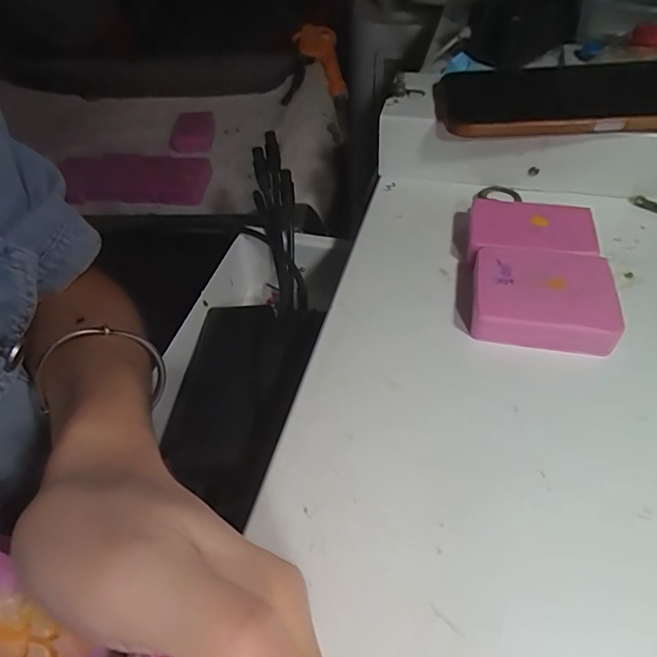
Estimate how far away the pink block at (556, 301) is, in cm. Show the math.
Opposite edges: (472, 293), (620, 308)
True span parallel to the image plane ~ 7.7 cm
Apparent span = sqrt((620 - 472)**2 + (308 - 293)**2) = 149 px
Focal length ~ 470 px
Depth = focal length * true span / apparent span = 470 * 7.7 / 149 = 24.3 cm
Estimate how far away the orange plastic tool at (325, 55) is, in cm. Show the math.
Opposite edges: (301, 28), (347, 95)
True span parallel to the image plane ~ 11.0 cm
Apparent span = sqrt((347 - 301)**2 + (95 - 28)**2) = 81 px
Depth = focal length * true span / apparent span = 470 * 11.0 / 81 = 63.8 cm
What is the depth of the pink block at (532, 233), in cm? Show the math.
Opposite edges: (468, 230), (594, 224)
True span parallel to the image plane ~ 7.5 cm
Apparent span = sqrt((594 - 468)**2 + (230 - 224)**2) = 126 px
Depth = focal length * true span / apparent span = 470 * 7.5 / 126 = 28.0 cm
